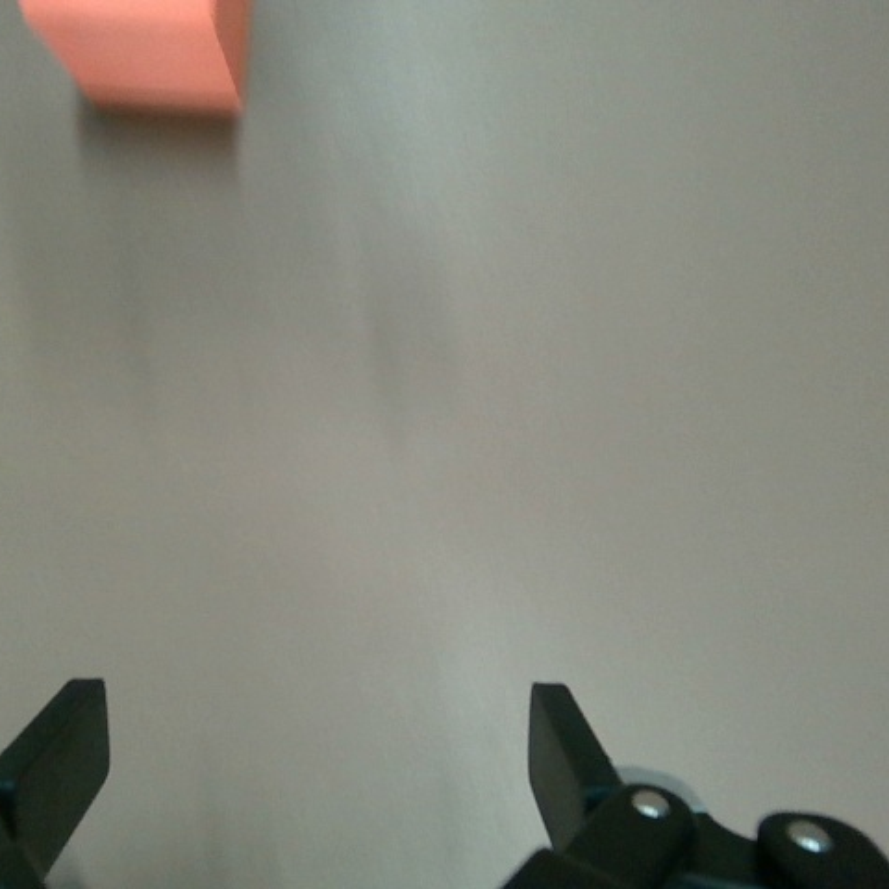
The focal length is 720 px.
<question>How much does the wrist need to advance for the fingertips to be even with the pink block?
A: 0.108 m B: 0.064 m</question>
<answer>A: 0.108 m</answer>
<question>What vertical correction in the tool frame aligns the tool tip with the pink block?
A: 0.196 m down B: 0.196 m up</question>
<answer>B: 0.196 m up</answer>
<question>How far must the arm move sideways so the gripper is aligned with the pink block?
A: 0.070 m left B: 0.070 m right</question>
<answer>A: 0.070 m left</answer>
